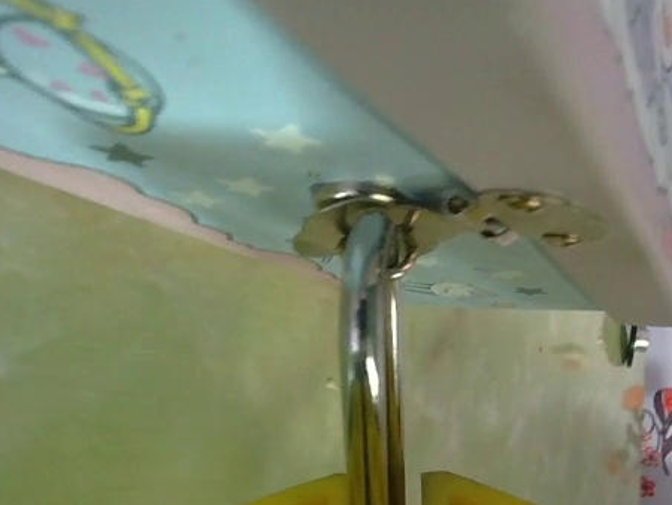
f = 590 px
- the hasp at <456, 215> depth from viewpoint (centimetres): 6.7
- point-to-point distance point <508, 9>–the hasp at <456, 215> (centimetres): 3.2
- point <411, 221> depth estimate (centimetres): 6.9
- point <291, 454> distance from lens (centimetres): 12.6
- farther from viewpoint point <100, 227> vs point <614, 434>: point <614, 434>
